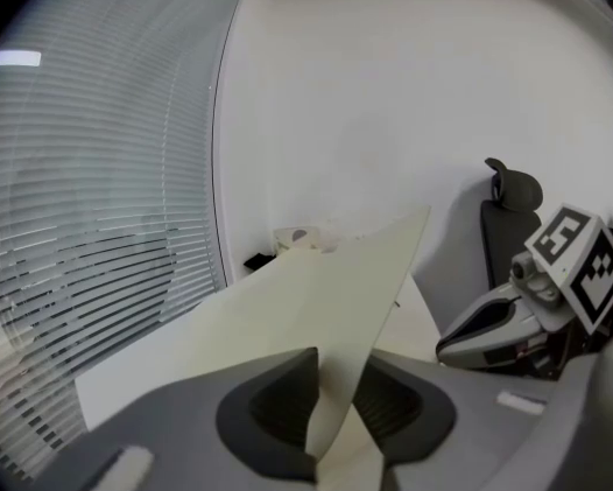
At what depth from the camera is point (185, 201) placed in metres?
0.477

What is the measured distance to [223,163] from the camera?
0.561 metres

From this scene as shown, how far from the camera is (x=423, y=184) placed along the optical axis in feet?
1.825

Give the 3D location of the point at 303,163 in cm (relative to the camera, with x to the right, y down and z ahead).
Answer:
(-1.6, -34.4, 71.5)

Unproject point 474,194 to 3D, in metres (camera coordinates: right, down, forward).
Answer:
(0.621, -0.212, 0.482)

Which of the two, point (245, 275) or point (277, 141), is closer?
point (245, 275)

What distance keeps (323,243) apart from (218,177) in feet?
1.518

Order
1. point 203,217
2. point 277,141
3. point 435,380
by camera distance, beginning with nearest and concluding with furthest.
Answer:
point 435,380, point 203,217, point 277,141

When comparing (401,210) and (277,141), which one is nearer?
(401,210)

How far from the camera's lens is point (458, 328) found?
131 mm

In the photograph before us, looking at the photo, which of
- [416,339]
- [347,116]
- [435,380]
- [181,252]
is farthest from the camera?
[347,116]

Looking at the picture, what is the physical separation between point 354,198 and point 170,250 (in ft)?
2.090

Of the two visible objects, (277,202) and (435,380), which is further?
(277,202)

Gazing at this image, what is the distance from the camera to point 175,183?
442 millimetres

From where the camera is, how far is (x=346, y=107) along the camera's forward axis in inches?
24.04

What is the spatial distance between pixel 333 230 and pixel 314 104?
0.553 m

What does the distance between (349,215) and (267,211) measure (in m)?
0.363

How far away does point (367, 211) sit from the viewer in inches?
25.58

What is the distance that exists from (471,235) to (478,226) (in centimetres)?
4.4

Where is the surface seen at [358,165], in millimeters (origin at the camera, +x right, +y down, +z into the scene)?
(194, -315, 636)

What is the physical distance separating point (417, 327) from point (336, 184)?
577 millimetres

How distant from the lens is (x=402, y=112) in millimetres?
537

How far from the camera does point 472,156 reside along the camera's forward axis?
46.4 cm
